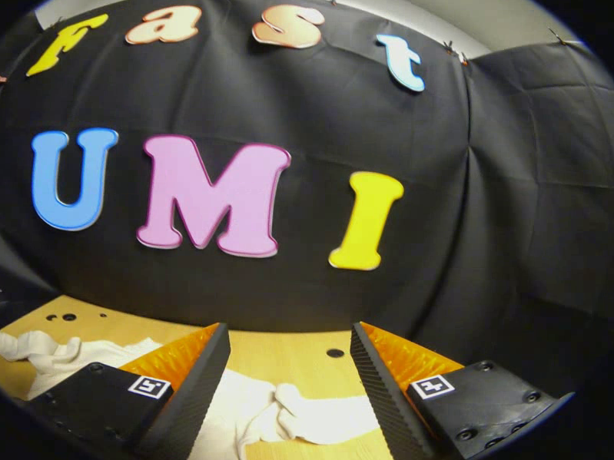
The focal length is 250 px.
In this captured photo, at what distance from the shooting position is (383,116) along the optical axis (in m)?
0.648

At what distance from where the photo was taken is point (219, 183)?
55.9 centimetres

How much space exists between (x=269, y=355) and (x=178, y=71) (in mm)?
932

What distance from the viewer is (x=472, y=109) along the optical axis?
0.740 m

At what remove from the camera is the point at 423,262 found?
31.50 inches

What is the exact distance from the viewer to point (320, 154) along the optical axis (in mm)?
619

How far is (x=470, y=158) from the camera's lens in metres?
0.758

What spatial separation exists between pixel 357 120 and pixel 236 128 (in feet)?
1.110

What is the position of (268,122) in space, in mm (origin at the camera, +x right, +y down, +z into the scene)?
(-94, -310, 566)

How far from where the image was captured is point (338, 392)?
46.5 cm

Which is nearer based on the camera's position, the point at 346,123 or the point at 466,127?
the point at 346,123

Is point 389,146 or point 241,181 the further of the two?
point 389,146

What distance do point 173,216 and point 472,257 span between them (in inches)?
37.05

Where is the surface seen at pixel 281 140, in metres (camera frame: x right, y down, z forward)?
(-0.062, -0.256, 0.584)

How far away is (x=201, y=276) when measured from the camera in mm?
616

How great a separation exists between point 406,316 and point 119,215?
1003mm

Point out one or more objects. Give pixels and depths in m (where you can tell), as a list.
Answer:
- garment (257,416)
- table (273,355): 0.618 m
- bunched sleeve (326,420)

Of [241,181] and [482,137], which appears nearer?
[241,181]
